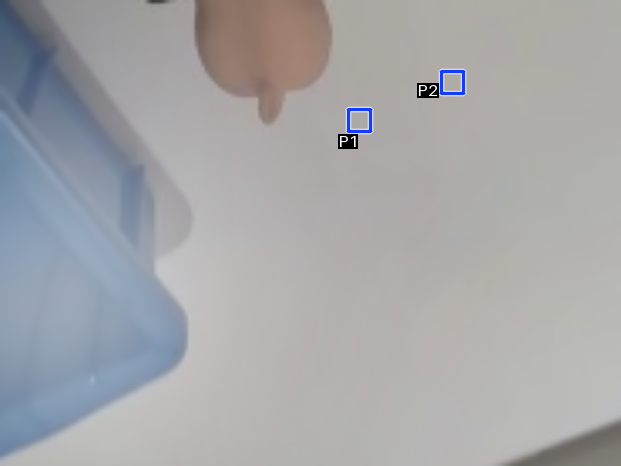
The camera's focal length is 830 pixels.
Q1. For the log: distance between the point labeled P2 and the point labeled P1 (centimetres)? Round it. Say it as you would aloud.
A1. three centimetres

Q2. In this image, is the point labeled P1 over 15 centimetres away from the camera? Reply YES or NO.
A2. YES

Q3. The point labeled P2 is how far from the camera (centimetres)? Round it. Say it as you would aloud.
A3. twenty-five centimetres

